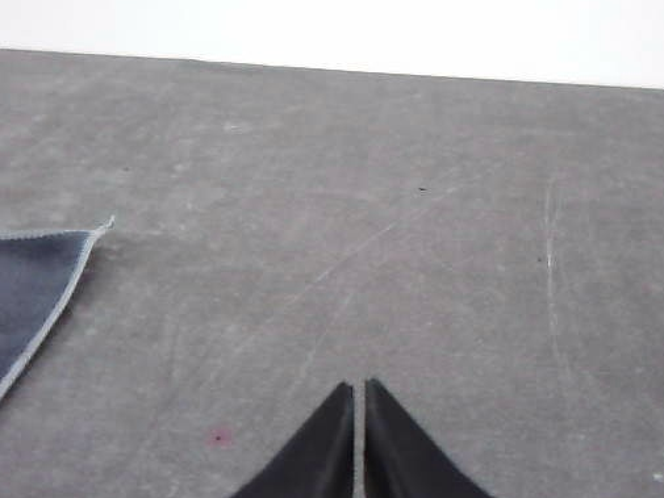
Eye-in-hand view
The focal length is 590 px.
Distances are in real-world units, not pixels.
Pixel x=254, y=83 and pixel x=466, y=406 are 0.476m apart.
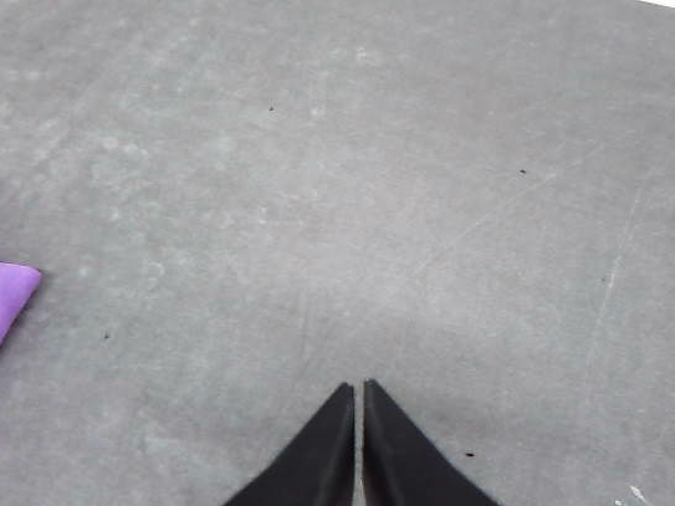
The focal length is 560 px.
Pixel x=39, y=211 and pixel x=235, y=141 are 0.159m apart.
